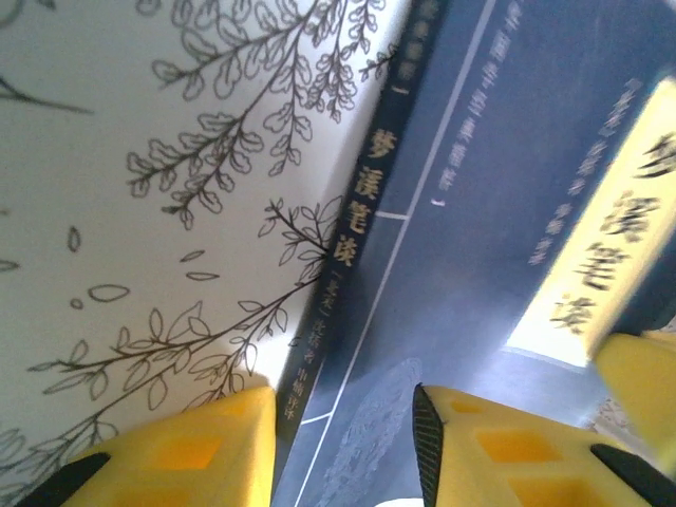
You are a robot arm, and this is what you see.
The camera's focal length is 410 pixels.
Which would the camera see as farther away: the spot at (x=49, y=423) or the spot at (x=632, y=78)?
That would be the spot at (x=632, y=78).
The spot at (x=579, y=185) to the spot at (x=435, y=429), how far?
roughly 86 millimetres
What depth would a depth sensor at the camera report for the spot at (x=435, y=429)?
I'd say 77 millimetres.
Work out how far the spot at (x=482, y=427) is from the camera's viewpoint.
Depth: 70 millimetres.
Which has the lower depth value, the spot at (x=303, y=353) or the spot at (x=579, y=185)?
The spot at (x=303, y=353).
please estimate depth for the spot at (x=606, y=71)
The depth is 103 millimetres.
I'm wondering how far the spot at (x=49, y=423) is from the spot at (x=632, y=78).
My estimate is 150 millimetres.
